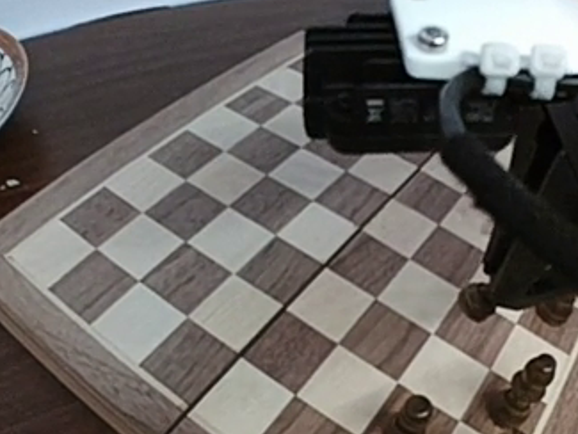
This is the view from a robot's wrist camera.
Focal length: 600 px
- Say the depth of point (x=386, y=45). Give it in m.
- Around 0.133 m.
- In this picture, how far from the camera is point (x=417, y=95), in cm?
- Around 13.0 cm.
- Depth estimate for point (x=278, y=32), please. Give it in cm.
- Around 47.6 cm.
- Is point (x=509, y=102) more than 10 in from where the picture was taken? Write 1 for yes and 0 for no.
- 0
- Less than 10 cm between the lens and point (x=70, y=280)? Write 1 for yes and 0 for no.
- 0
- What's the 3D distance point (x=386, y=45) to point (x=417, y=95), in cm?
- Around 1.4 cm.
